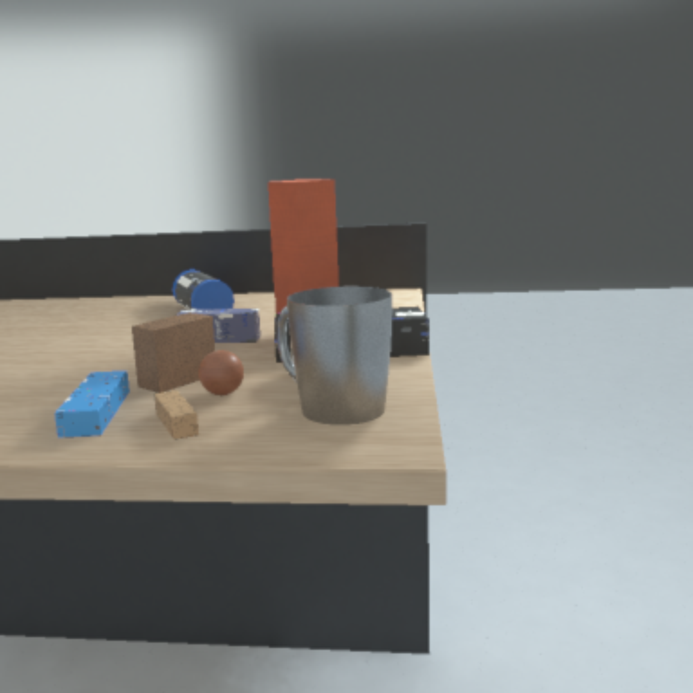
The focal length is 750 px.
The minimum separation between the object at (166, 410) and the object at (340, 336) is 9.9 centimeters.
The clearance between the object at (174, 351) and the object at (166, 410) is 6.8 centimeters.
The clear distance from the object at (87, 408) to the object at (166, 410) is 4.2 centimeters.
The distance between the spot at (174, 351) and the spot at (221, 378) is 8.0 centimeters.
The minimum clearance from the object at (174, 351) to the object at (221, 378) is 3.7 centimeters.
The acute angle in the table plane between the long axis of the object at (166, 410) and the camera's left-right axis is 64°.
